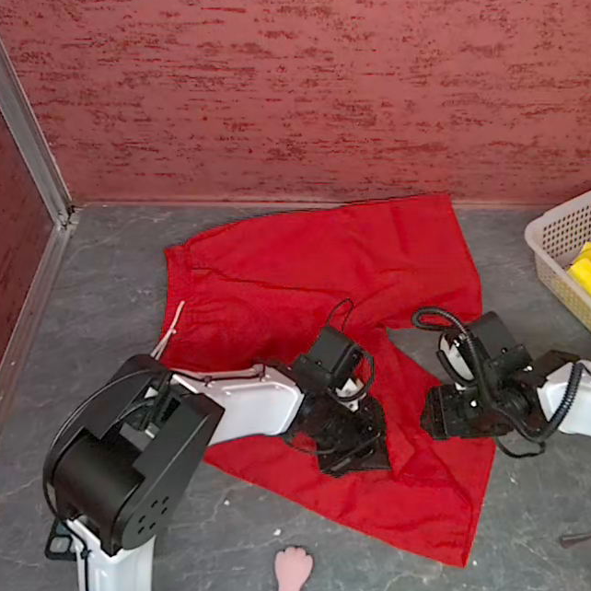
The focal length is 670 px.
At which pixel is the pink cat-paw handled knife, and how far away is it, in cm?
(293, 566), 81.3 cm
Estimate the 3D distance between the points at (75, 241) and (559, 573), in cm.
94.3
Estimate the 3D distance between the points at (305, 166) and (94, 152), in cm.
37.3
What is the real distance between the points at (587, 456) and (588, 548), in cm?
12.6
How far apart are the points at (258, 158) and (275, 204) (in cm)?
11.0
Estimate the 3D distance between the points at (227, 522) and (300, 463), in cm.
12.1
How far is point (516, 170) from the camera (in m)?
1.21
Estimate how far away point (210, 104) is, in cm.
109.9
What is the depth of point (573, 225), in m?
1.13
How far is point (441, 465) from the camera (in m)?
0.92
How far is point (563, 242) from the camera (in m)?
1.14
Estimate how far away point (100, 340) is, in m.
1.05
